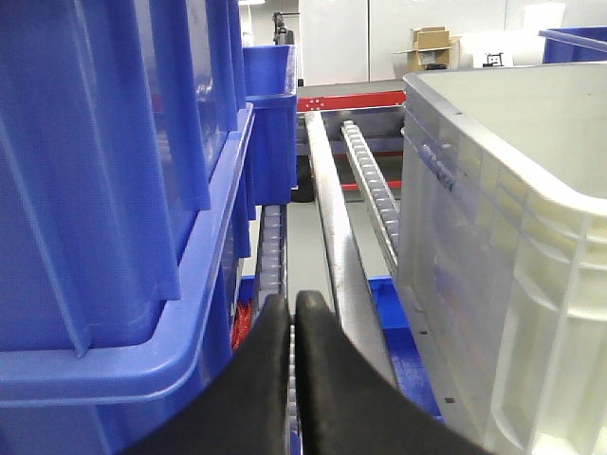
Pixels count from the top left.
Note to self: check how much farther the point at (x=352, y=153) is from the camera than the stacked blue bins at pixel (x=105, y=238). Use inches. No need to be exact.
Answer: 32
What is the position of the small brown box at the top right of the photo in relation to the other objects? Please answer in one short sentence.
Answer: The brown box is behind the large off-white bin, near its far end.
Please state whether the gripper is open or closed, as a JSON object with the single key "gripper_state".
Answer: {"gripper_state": "closed"}
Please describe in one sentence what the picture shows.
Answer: The picture shows blue plastic containers on the left and a large off-white bin on the right, with metal rails running between them and the dark tip of a gripper at the bottom centre.
Depth estimate for the point at (x=420, y=305), please. Use inches. No need to be exact.
Answer: 17
